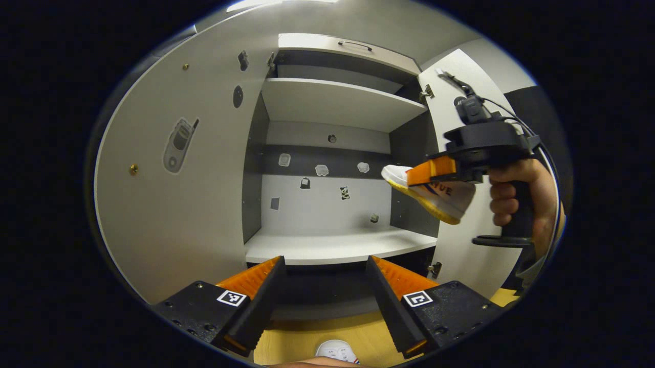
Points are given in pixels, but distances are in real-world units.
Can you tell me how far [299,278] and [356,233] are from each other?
0.827ft

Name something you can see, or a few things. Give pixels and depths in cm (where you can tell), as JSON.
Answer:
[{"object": "open grey-and-white shoe cabinet", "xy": [332, 102], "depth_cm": 42.8}, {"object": "yellow wooden floor", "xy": [307, 337]}]

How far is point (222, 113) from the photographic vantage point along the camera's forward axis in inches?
5.81

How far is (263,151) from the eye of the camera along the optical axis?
1.620ft

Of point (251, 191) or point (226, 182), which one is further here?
point (251, 191)

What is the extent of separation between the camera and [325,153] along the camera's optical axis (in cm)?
56.4

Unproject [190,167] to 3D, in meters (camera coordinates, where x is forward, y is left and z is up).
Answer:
(0.106, 0.121, 0.019)

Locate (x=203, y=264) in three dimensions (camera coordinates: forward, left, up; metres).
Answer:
(0.115, 0.128, -0.093)

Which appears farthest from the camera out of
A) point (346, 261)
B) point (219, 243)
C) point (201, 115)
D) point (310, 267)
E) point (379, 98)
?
point (310, 267)

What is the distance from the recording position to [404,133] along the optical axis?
52.0cm

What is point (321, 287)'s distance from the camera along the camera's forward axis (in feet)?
1.309

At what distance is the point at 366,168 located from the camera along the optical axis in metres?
0.591

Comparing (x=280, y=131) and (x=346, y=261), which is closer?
(x=346, y=261)

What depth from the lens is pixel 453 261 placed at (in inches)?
10.29

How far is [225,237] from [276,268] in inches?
4.43

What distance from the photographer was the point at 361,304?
1.000ft

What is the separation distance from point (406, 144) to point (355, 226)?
38.5cm

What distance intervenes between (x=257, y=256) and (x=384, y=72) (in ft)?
2.281
